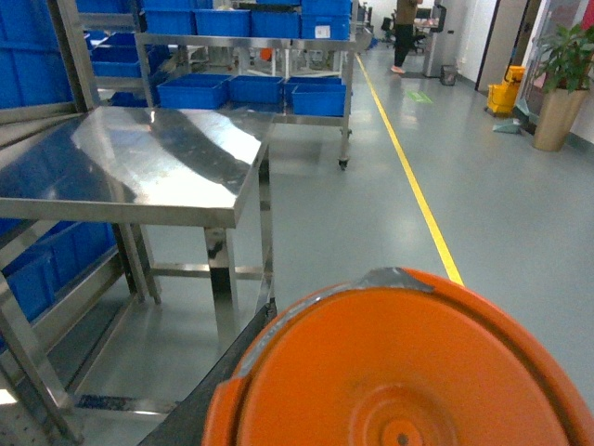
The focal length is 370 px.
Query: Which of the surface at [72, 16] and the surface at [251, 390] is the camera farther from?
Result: the surface at [72, 16]
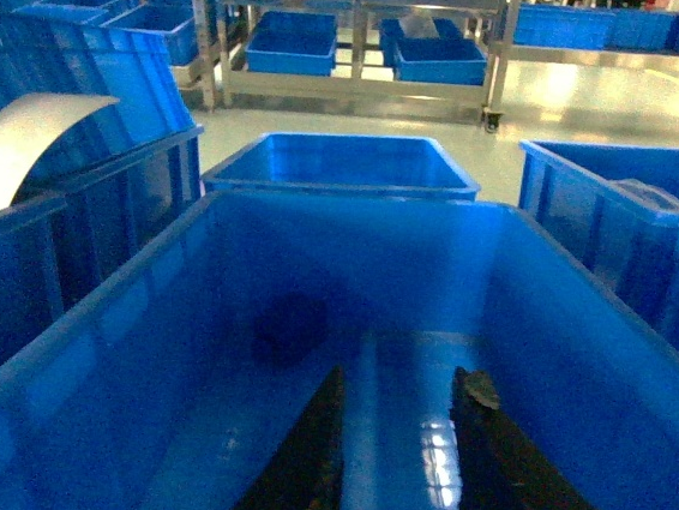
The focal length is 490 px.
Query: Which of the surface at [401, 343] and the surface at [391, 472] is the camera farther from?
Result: the surface at [401, 343]
